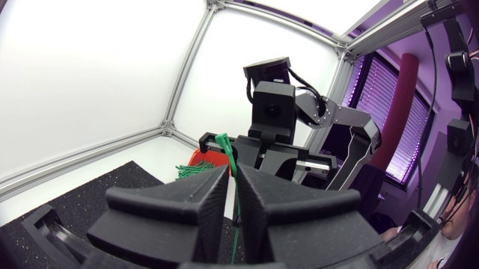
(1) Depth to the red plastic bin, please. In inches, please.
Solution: 29.0 in.
